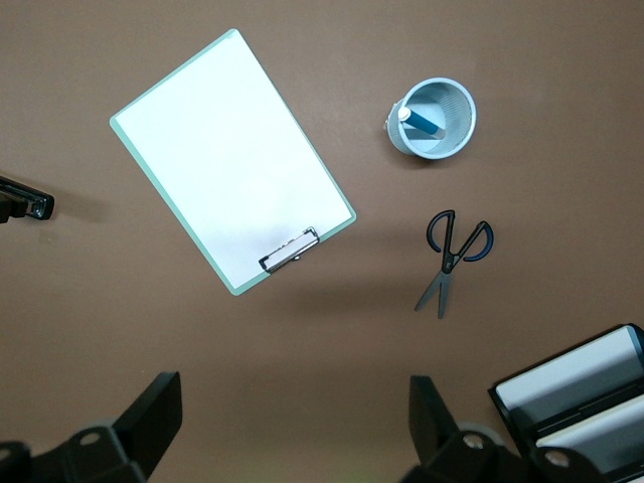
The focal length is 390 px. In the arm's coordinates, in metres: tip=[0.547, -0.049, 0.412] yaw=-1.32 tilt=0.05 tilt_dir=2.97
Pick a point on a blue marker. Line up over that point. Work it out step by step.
Blue marker: at (408, 116)
Where the gripper would land: (320, 238)
Error right in the image ~ 0.104 m
Error up in the image ~ 0.155 m
Image right, in the arm's axes = (cos(yaw), sin(yaw)) = (cos(-1.32), sin(-1.32)) = (0.248, -0.969)
Image up, in the arm's axes = (-sin(yaw), cos(yaw)) = (0.969, 0.248)
Move = error right * image right + error up * image up = 0.104 * (0.248, -0.969) + 0.155 * (0.969, 0.248) = (0.176, -0.062) m
Target = tip + move = (0.547, -0.049) + (0.176, -0.062) = (0.723, -0.111) m
Distance to move = sqrt(0.176**2 + (-0.062)**2) = 0.187 m
Lined up before moving (within 0.02 m)? 0.187 >= 0.02, so no
